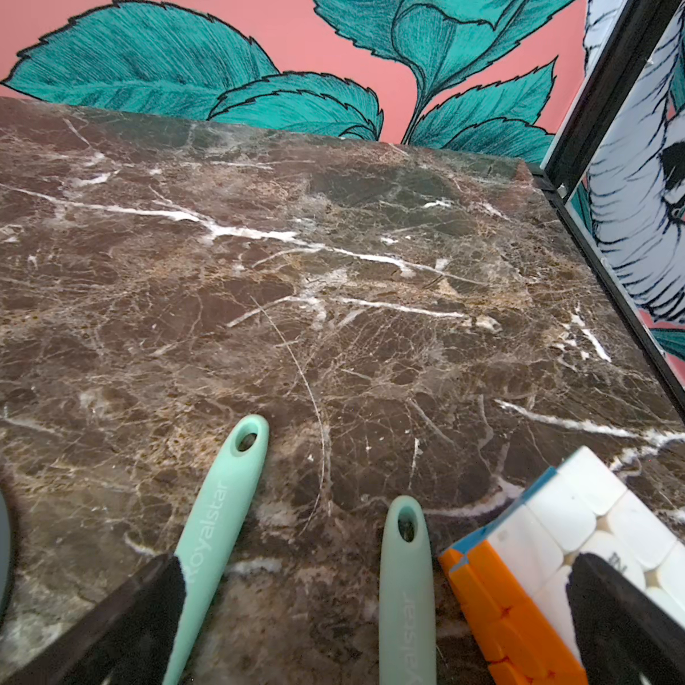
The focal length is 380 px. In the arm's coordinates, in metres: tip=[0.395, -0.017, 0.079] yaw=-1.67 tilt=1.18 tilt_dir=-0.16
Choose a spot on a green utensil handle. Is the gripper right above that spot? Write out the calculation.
Green utensil handle: at (405, 600)
Going straight down, the gripper lands at: (350, 618)
Offset right in the image ~ 0.020 m
Offset up in the image ~ 0.004 m
Image right, in the arm's axes = (cos(yaw), sin(yaw)) = (cos(-1.67), sin(-1.67)) = (-0.099, -0.995)
Image up, in the arm's axes = (-sin(yaw), cos(yaw)) = (0.995, -0.099)
Move = offset right * image right + offset up * image up = 0.020 * (-0.099, -0.995) + 0.004 * (0.995, -0.099) = (0.002, -0.020) m
New position = tip + move = (0.395, -0.017) + (0.002, -0.020) = (0.397, -0.037) m
Distance to move = sqrt(0.002**2 + (-0.020)**2) = 0.02010 m
Lined up (within 0.02 m)? 0.02010 >= 0.02, so no
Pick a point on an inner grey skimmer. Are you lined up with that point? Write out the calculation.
Inner grey skimmer: at (217, 520)
Going straight down, the gripper lands at: (350, 618)
Offset right in the image ~ -0.053 m
Offset up in the image ~ 0.026 m
Image right, in the arm's axes = (cos(yaw), sin(yaw)) = (cos(-1.67), sin(-1.67)) = (-0.099, -0.995)
Image up, in the arm's axes = (-sin(yaw), cos(yaw)) = (0.995, -0.099)
Move = offset right * image right + offset up * image up = -0.053 * (-0.099, -0.995) + 0.026 * (0.995, -0.099) = (0.031, 0.050) m
New position = tip + move = (0.395, -0.017) + (0.031, 0.050) = (0.426, 0.033) m
Distance to move = sqrt(0.031**2 + 0.050**2) = 0.059 m
Lined up (within 0.02 m)? 0.059 >= 0.02, so no
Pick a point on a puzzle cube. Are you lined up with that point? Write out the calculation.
Puzzle cube: at (601, 516)
Going straight down, the gripper lands at: (350, 618)
Offset right in the image ~ 0.075 m
Offset up in the image ~ 0.021 m
Image right, in the arm's axes = (cos(yaw), sin(yaw)) = (cos(-1.67), sin(-1.67)) = (-0.099, -0.995)
Image up, in the arm's axes = (-sin(yaw), cos(yaw)) = (0.995, -0.099)
Move = offset right * image right + offset up * image up = 0.075 * (-0.099, -0.995) + 0.021 * (0.995, -0.099) = (0.013, -0.077) m
New position = tip + move = (0.395, -0.017) + (0.013, -0.077) = (0.408, -0.094) m
Distance to move = sqrt(0.013**2 + (-0.077)**2) = 0.078 m
Lined up (within 0.02 m)? 0.078 >= 0.02, so no
